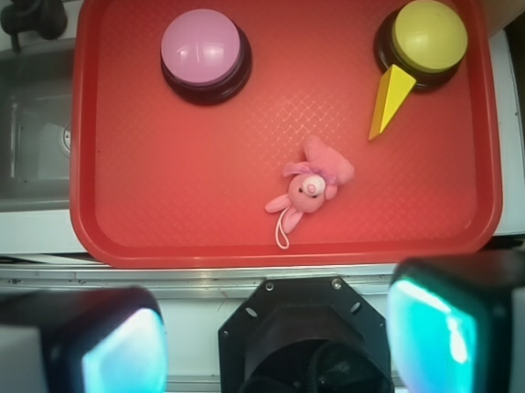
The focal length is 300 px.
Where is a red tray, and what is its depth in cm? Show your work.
Location: (184, 223)
Endpoints: (72, 122), (496, 122)
Span in the image = 496 - 72 = 424 px
Physical span ~ 40.5 cm
Distance = focal length * physical span / span in the image = 300 * 40.5 / 424 = 28.7 cm
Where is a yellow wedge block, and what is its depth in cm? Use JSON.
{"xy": [392, 99], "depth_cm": 25.8}
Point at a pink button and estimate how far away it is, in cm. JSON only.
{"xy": [203, 52], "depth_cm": 25.5}
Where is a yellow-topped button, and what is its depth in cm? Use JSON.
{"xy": [427, 39], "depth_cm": 25.7}
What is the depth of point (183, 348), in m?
0.275
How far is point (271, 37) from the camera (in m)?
0.290
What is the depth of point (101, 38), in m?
0.287
